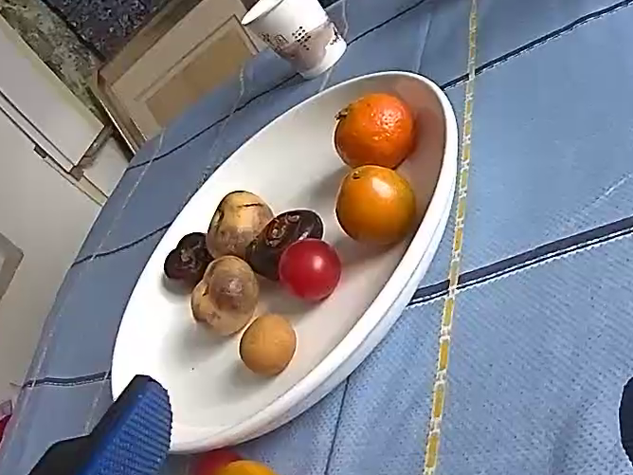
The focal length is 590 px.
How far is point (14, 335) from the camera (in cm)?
120.7
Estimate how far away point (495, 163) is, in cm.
29.2
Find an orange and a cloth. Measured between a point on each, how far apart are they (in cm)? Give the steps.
Orange: at (375, 202), depth ≈ 26.3 cm
Cloth: at (623, 130), depth ≈ 25.1 cm
Offset across the image ≈ 11.7 cm
Depth offset = 26.3 - 25.1 = 1.2 cm
Distance = sqrt(offset across the image^2 + depth offset^2) = sqrt(11.7^2 + 1.2^2) = 11.8 cm
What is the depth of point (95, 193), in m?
1.536
